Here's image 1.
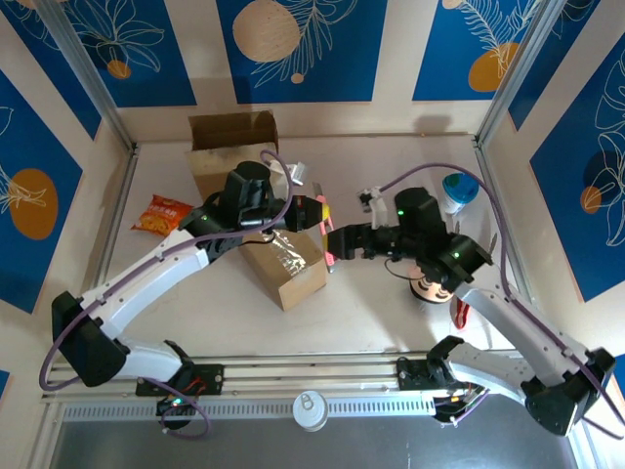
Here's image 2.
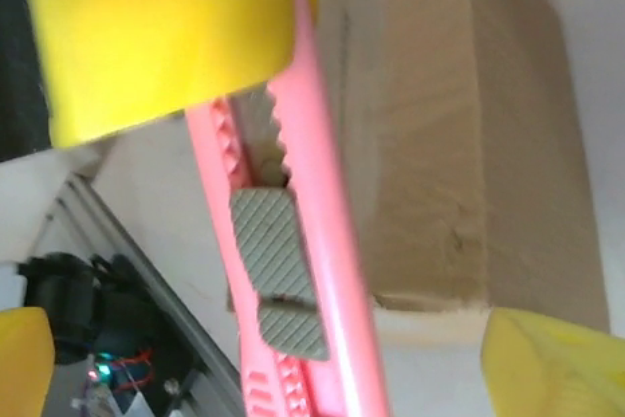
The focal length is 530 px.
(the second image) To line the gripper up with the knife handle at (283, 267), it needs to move 0.003 metres right.
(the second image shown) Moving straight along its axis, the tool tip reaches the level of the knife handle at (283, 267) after 0.008 metres.
